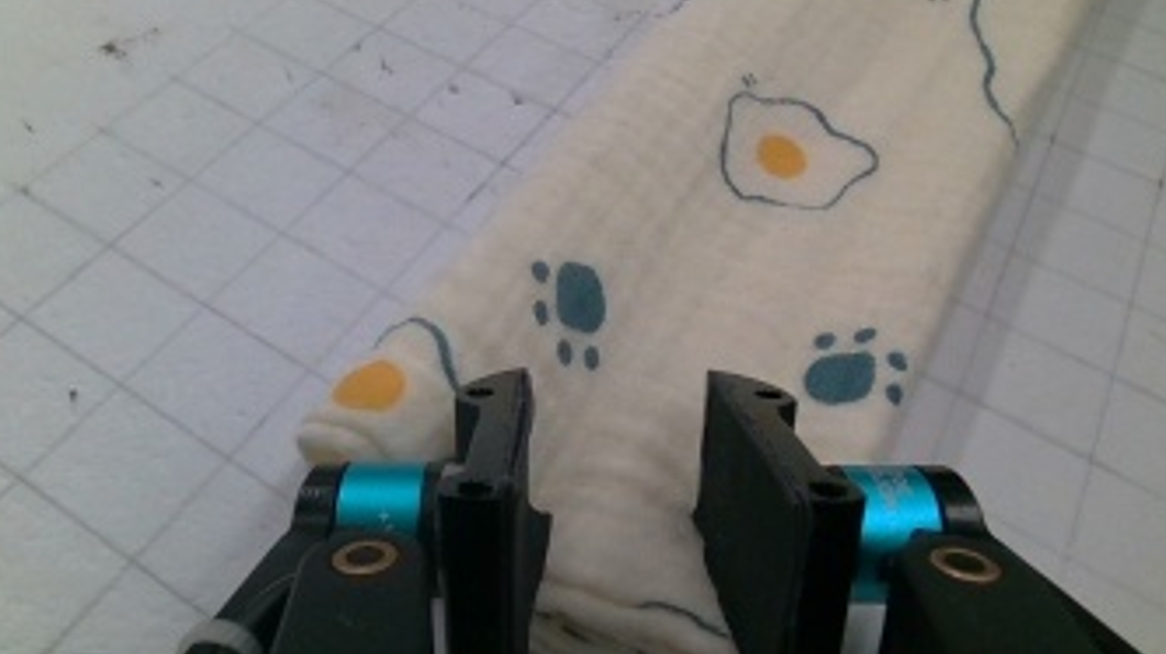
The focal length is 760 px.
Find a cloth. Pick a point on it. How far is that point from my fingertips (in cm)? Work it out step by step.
Where the fingertips would meet: at (607, 452), depth ≈ 11.4 cm
Cloth: at (737, 232), depth ≈ 13.6 cm
Ahead = object depth - fingertip depth = 13.6 - 11.4 = 2.2 cm
Right of the fingertips ≈ 2.5 cm
Down from the fingertips ≈ -3.8 cm
Straight-line distance = √(ahead² + right² + down²) = √(2.2² + 2.5² + (-3.8)²) = 5.1 cm
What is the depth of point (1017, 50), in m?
0.173
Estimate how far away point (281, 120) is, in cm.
15.7
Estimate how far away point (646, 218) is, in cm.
13.1
